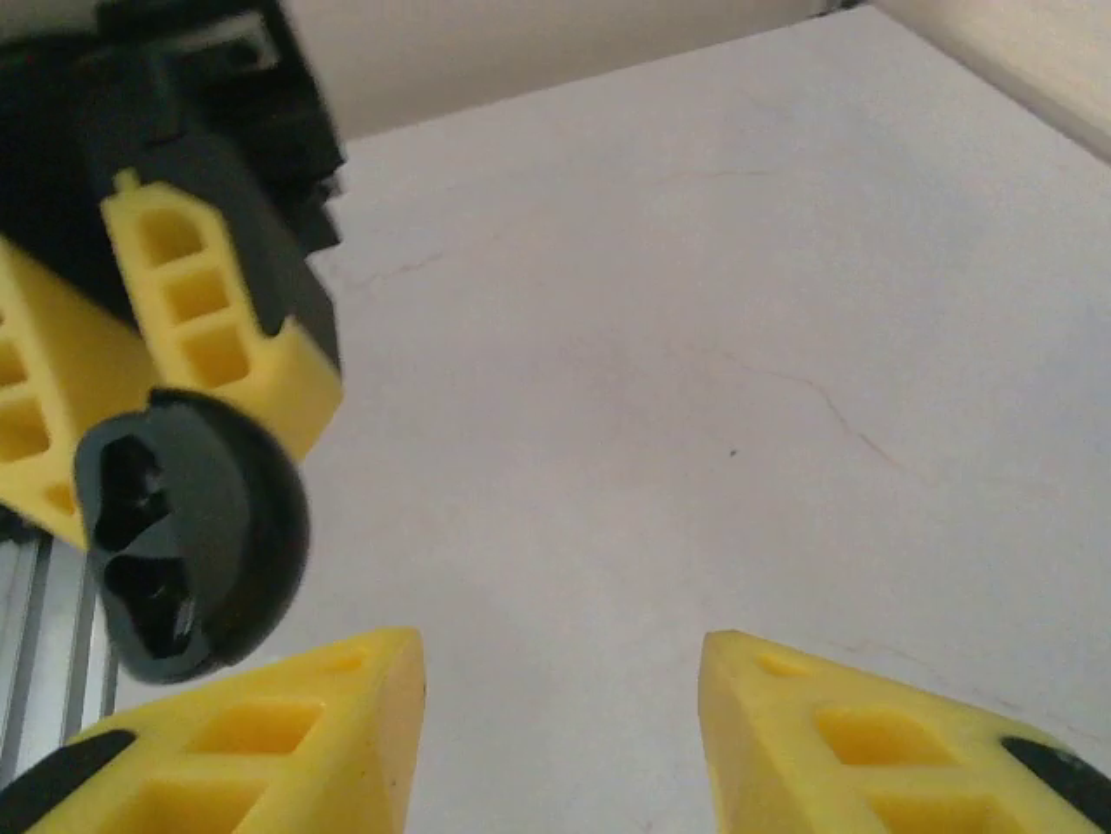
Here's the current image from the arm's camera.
The case has a depth from the camera of 4 inches.
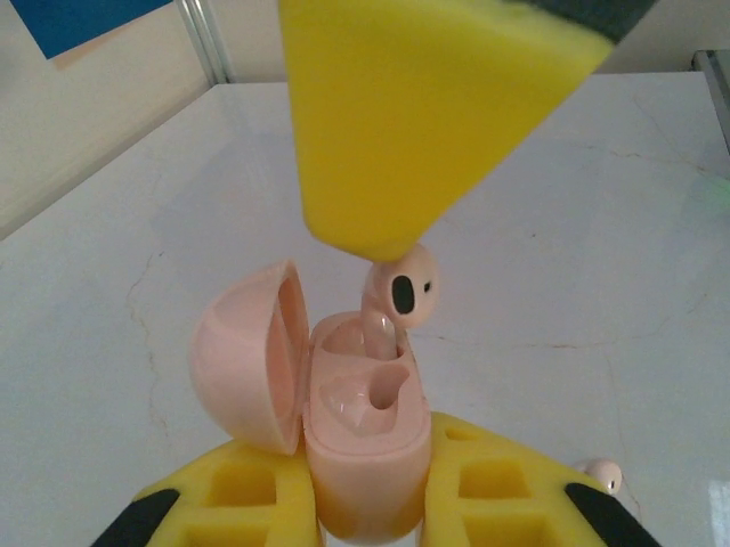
The pink earbud has a depth from the camera of 3 inches.
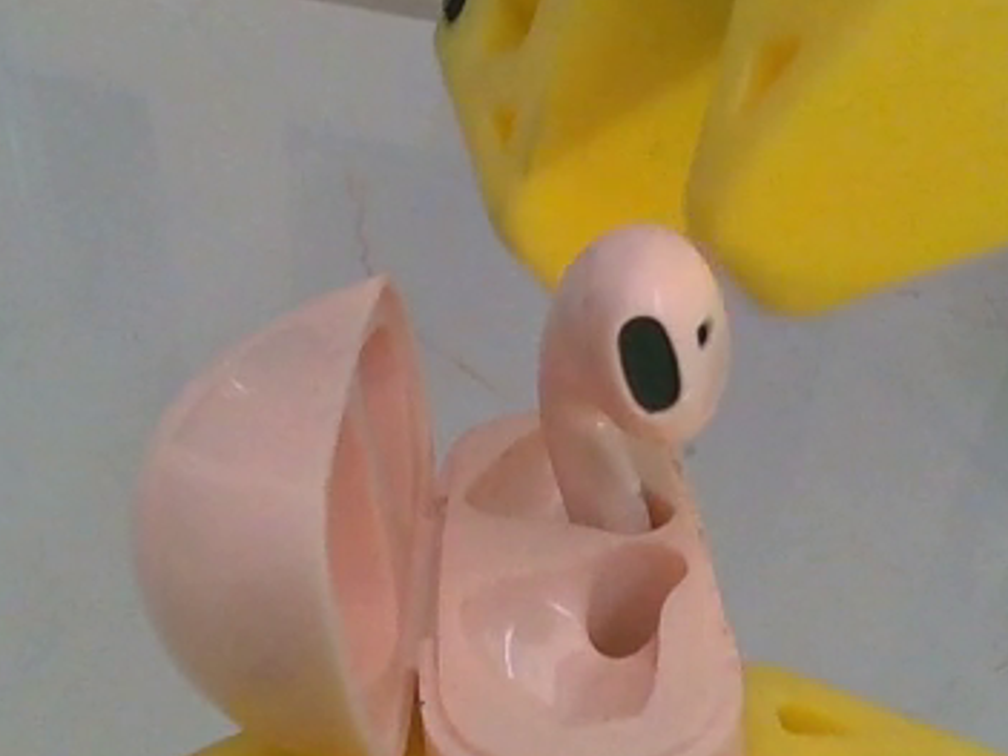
The pale pink earbud has a depth from the camera of 3 inches.
